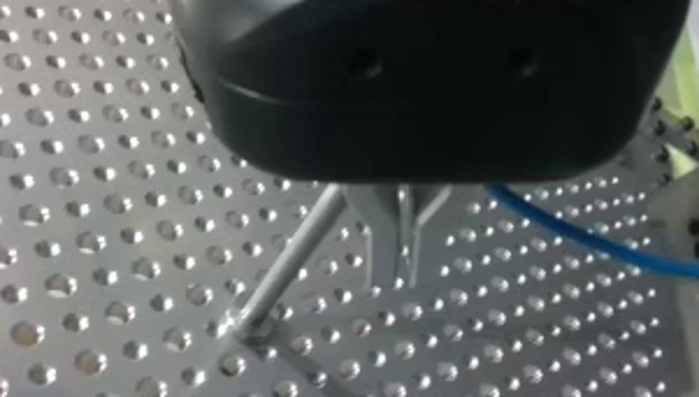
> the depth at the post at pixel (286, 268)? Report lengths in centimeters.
Approximately 22.2 centimeters.
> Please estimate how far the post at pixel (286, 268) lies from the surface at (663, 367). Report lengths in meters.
It's about 0.214 meters.
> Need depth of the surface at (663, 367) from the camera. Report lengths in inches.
It's roughly 13.3 inches from the lens.
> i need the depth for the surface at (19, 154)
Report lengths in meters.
Its depth is about 0.252 meters.
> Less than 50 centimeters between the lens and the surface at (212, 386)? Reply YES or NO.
YES
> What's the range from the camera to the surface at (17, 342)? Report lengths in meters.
About 0.210 meters.
